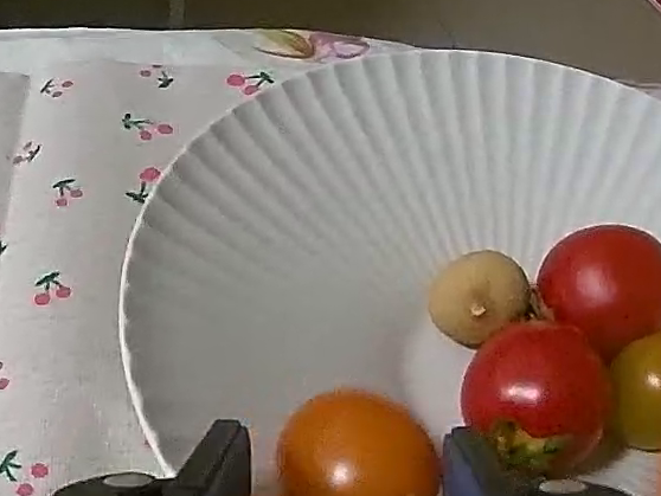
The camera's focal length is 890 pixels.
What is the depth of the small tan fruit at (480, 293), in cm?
24.2
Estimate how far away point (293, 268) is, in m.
0.234
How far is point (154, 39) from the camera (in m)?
0.339
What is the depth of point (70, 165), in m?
0.280
